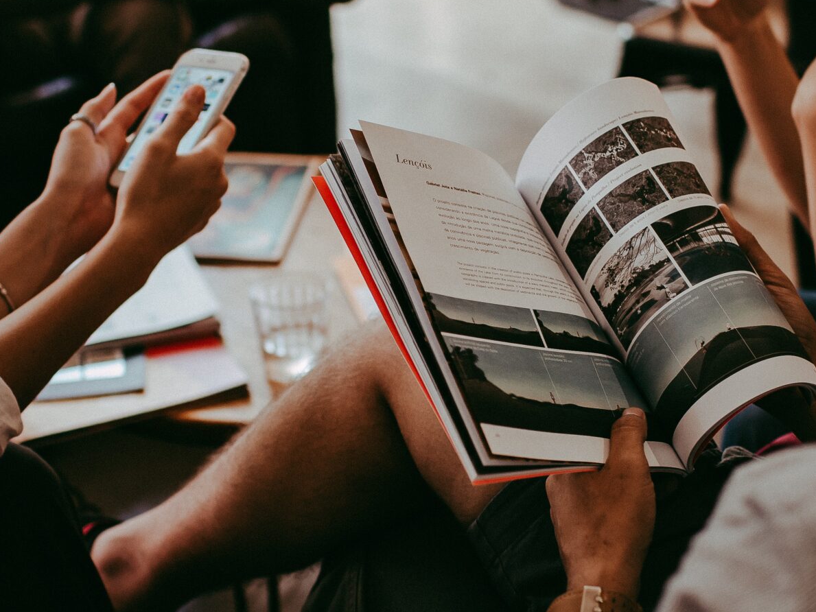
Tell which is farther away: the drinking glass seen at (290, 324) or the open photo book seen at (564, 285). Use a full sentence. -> Measured from the camera, the farther of the drinking glass seen at (290, 324) and the open photo book seen at (564, 285) is the drinking glass.
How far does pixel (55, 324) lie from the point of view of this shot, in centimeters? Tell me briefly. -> The camera sees pixel (55, 324) at a depth of 86.5 cm.
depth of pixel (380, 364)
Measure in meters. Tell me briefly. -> The distance between the lens and pixel (380, 364) is 0.916 m.
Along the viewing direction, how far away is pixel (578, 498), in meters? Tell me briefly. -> The camera sees pixel (578, 498) at a depth of 0.751 m.
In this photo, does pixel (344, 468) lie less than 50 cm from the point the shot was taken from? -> no
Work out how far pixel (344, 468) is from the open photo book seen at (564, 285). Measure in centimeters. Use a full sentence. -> The open photo book seen at (564, 285) lies at a distance from pixel (344, 468) of about 20.3 cm.
